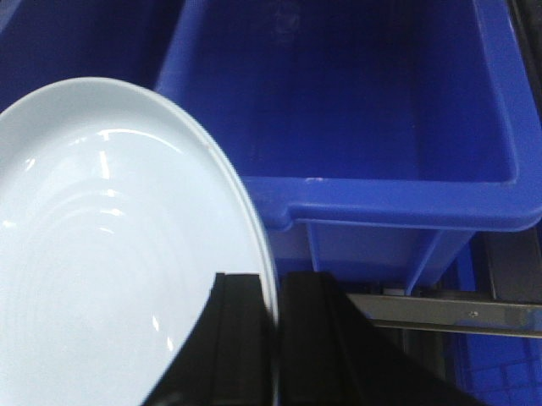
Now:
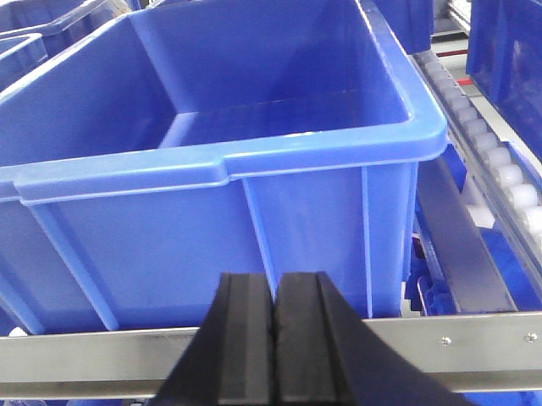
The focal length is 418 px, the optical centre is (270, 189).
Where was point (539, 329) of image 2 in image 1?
out of view
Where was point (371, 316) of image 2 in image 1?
[407, 292]
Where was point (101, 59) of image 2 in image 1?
out of view
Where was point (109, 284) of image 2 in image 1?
hidden
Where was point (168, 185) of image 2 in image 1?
hidden
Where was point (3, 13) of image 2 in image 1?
out of view
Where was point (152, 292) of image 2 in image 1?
hidden
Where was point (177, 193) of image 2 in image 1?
hidden
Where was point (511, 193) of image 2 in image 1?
out of view
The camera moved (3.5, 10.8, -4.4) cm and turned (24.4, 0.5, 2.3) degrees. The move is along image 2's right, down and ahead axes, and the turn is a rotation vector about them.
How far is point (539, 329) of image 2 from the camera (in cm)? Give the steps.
In image 1: out of view, so can't triangulate
Estimated depth ~ 29.1 cm
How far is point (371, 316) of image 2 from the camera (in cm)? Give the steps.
In image 1: (407, 292)
Lens distortion: small
Corrected for the turn = (407, 292) rotated by (-24.4, -0.5, -2.3) degrees = (443, 510)
Disparity in y = 510 - 316 = 194 px
Pixels from centre = 510 - 189 = 321 px
Depth = (focal length * move down - pixels from centre * move ahead) / disparity = (418 * 10.8 - 321 * (-4.4)) / 194 = (4514.4 - (-1412.4)) / 194 = 5926.8 / 194 = 30.6 cm
